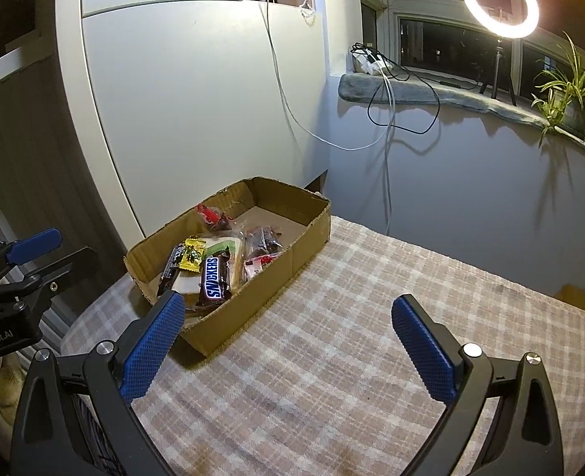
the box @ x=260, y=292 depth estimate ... 28.0 cm
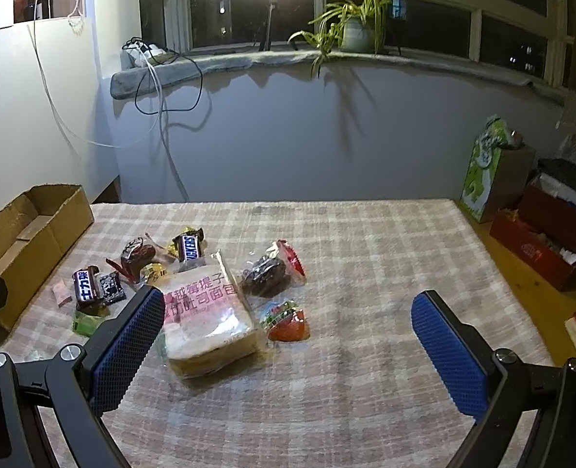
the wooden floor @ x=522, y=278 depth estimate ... 58.8 cm
